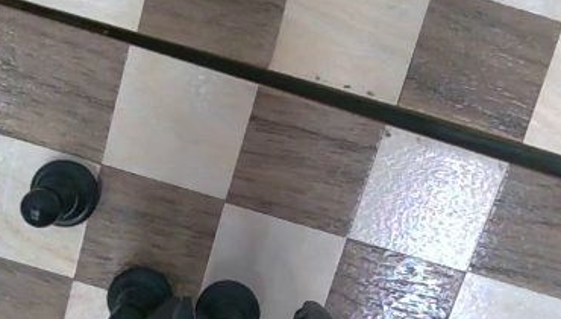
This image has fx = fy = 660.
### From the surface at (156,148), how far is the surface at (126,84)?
0.6in

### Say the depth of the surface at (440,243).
6.2in

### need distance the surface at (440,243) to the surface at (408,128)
1.1in

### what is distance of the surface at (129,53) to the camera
5.9in

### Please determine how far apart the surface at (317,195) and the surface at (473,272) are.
1.7in

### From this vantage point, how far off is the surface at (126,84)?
6.0in

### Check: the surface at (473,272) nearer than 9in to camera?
yes

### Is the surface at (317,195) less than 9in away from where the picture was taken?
yes

